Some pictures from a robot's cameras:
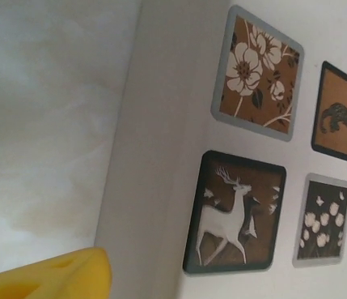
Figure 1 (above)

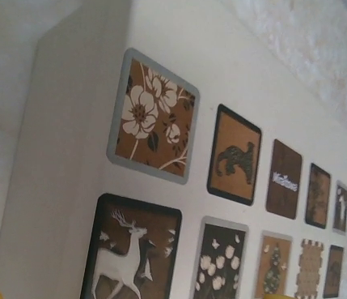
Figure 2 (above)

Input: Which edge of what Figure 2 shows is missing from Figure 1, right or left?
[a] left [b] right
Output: b
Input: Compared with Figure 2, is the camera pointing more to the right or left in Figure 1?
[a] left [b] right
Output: a
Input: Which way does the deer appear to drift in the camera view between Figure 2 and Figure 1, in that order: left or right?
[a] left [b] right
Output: b
